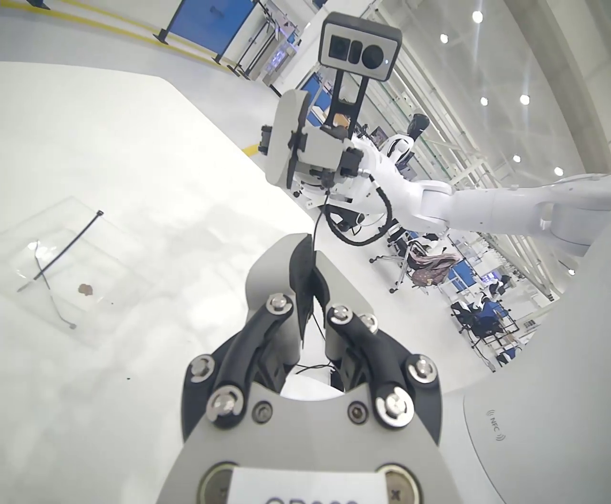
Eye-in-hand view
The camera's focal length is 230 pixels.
does the point at 261,194 sit further than 0.4m away from the lens
True or false? Answer: True.
For the point at 314,404 and the point at 202,11, which is farther from the camera? Answer: My answer is the point at 202,11.
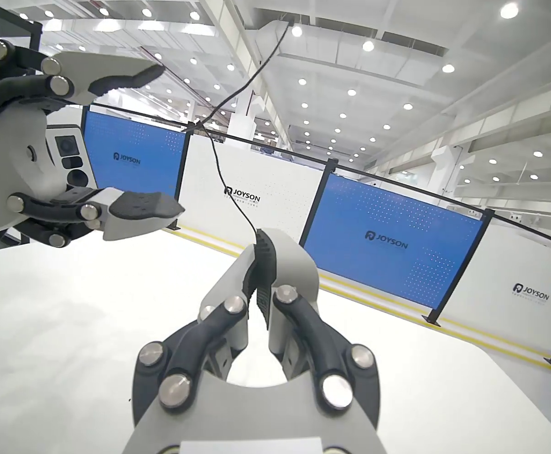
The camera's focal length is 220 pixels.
does the point at 363,108 sit further than 10m away from the lens
True or false? Answer: False.
For the point at 479,224 and the point at 488,202, which is farther from the camera? Answer: My answer is the point at 488,202.
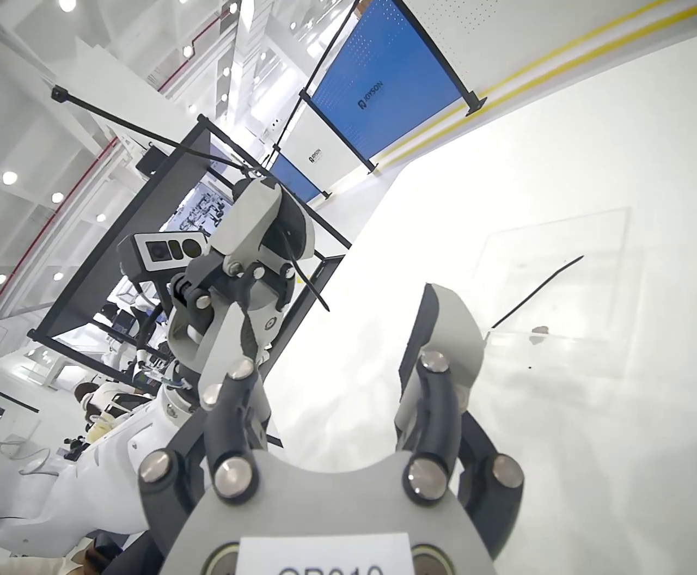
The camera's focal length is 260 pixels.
does the point at 182,63 sit further than 2.1m away from the lens
True or false? Answer: True.
For the point at 66,401 and the point at 235,527, which is farther from the camera? Answer: My answer is the point at 66,401.
